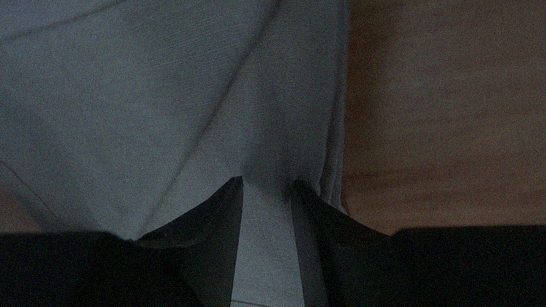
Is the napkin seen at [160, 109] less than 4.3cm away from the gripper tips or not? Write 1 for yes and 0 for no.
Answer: 0
